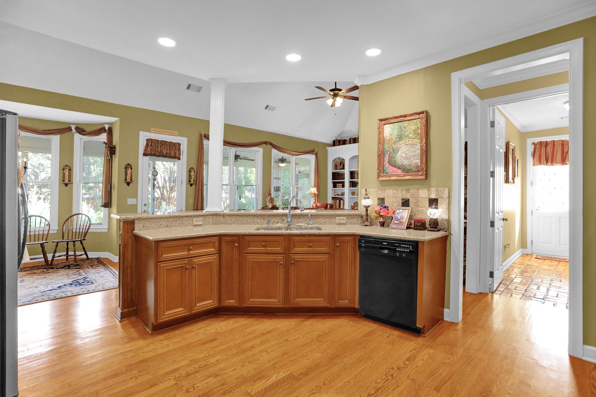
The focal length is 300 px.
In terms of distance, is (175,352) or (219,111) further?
(219,111)

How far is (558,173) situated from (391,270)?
5828 millimetres

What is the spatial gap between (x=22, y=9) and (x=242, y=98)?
410 cm

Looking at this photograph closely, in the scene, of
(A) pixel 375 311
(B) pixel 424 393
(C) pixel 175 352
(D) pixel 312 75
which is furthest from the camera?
(D) pixel 312 75

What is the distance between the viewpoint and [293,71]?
3.88 meters

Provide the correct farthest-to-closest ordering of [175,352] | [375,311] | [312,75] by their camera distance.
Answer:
[312,75] → [375,311] → [175,352]

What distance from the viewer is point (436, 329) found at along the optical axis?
3.05 m

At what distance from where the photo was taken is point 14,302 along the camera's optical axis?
5.96ft

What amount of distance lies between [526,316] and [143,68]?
6.50m

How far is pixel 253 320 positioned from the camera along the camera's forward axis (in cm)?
319

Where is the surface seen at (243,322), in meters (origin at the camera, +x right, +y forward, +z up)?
(-0.57, 3.16, -1.29)

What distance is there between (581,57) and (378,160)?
1.99 meters

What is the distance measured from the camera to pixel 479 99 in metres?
3.96

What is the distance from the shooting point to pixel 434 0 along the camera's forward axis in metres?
2.41

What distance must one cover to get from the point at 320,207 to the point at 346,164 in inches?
117

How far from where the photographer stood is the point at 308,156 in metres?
8.76

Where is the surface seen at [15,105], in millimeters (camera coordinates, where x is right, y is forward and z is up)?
(-4588, 4914, 1516)

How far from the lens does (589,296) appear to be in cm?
252

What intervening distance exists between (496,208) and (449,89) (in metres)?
2.02

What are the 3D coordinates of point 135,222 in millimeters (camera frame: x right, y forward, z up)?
(-1736, 3229, -253)

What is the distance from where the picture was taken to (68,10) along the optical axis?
258 centimetres

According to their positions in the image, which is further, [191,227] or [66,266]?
[66,266]

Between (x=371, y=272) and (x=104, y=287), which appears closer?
(x=371, y=272)
